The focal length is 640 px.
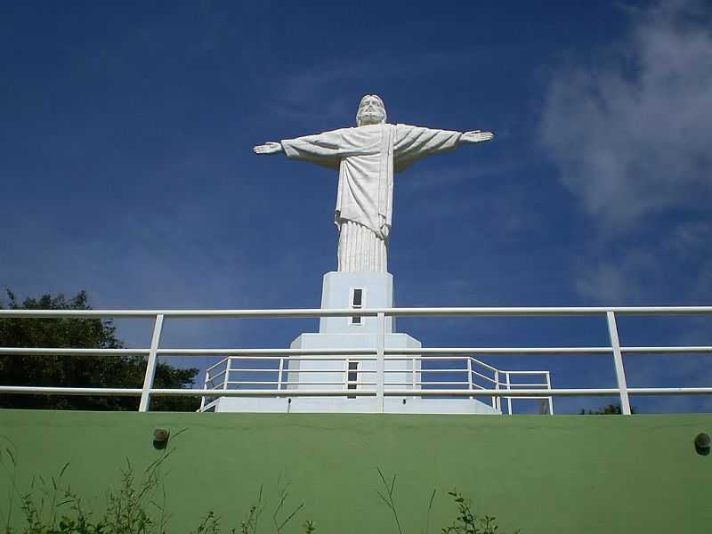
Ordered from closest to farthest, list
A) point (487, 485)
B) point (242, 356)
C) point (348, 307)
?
1. point (487, 485)
2. point (242, 356)
3. point (348, 307)

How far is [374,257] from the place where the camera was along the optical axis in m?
10.2

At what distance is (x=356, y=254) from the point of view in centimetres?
1026

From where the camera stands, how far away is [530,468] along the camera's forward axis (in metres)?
4.58

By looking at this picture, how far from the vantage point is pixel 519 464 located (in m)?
4.60

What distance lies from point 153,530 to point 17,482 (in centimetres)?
127

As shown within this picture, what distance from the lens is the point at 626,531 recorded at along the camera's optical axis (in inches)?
170

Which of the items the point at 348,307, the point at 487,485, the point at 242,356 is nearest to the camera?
the point at 487,485

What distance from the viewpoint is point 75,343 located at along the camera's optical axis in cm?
2373

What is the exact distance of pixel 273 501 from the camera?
182 inches

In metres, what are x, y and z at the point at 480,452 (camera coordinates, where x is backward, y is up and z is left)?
(-4.67, -1.36, -0.91)

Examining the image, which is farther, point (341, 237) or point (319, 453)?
point (341, 237)

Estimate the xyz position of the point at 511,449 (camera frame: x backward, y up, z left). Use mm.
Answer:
(-4660, -1335, -1140)

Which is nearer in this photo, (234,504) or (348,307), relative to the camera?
(234,504)

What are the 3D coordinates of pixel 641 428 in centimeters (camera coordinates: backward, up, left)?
(-466, -118, -209)

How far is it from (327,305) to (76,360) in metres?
16.8

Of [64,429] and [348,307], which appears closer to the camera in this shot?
[64,429]

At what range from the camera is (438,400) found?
801 cm

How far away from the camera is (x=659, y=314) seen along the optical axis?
16.6 ft

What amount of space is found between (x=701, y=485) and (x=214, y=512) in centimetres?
346

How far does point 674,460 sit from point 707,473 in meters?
0.23

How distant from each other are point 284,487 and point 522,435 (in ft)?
5.91

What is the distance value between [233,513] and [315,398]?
146 inches
